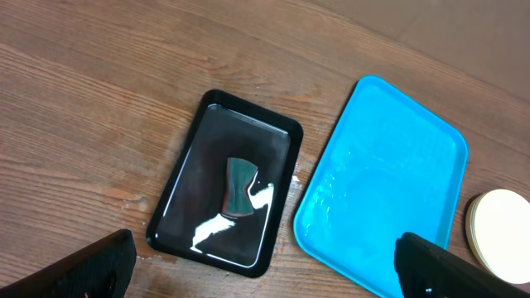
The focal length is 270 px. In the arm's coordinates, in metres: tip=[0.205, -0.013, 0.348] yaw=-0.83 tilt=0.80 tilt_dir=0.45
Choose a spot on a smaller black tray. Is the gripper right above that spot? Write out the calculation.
Smaller black tray: at (238, 131)
Going straight down, the gripper lands at: (199, 234)
Gap right in the picture ≈ 0.053 m
Gap up in the picture ≈ 0.179 m
Picture right, in the arm's axes = (cos(yaw), sin(yaw)) = (cos(-0.83), sin(-0.83)) = (0.675, -0.738)
Picture up, in the arm's axes = (-sin(yaw), cos(yaw)) = (0.738, 0.675)
Move = gap right × picture right + gap up × picture up = 0.053 × (0.675, -0.738) + 0.179 × (0.738, 0.675) = (0.168, 0.082) m
New position = tip + move = (0.205, -0.013) + (0.168, 0.082) = (0.373, 0.069) m
Length of the move = √(0.168² + 0.082²) = 0.187 m
Lined up (within 0.02 m)? 0.187 ≥ 0.02, so no
